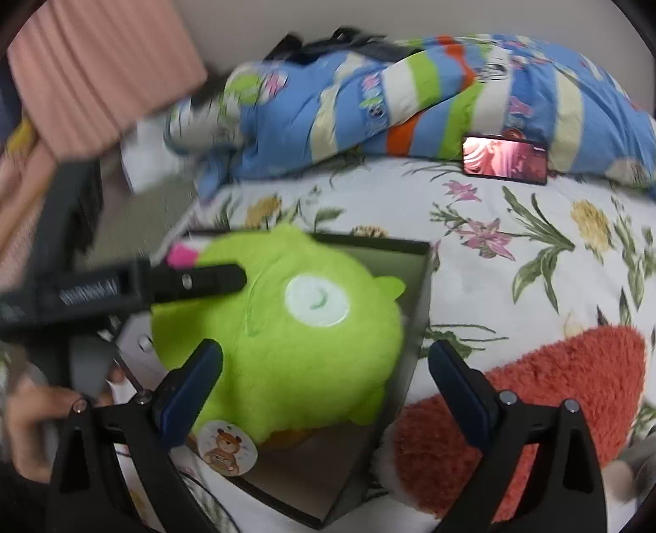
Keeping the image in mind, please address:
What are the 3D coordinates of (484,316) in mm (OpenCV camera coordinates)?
(164, 52, 234)

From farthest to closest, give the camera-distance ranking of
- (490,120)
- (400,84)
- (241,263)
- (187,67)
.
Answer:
(187,67) > (400,84) > (490,120) > (241,263)

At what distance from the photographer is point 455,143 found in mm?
373

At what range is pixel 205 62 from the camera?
3.005ft

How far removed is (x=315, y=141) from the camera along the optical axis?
430 millimetres

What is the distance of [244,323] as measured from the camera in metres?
0.133

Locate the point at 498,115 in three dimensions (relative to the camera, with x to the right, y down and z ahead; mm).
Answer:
(276, -245, 300)

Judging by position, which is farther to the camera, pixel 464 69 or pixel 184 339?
pixel 464 69

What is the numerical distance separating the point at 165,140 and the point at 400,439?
2.902 feet

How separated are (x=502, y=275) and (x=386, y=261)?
0.523ft

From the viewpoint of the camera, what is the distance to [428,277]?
0.603 ft

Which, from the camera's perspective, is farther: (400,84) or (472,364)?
(400,84)

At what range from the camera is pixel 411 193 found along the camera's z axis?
0.392 m

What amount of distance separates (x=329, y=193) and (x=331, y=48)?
2.087ft

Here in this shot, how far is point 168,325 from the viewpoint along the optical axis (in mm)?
142

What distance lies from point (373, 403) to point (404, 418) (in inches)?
0.83

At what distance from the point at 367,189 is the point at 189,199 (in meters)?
0.532

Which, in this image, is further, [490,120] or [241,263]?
[490,120]

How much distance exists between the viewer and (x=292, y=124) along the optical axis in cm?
41.8

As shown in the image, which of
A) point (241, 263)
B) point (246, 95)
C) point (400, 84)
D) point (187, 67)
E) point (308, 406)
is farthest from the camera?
point (187, 67)

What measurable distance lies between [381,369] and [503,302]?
0.192 metres

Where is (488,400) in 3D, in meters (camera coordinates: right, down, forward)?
(0.053, 0.044, 0.066)

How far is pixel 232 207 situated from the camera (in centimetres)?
55.9
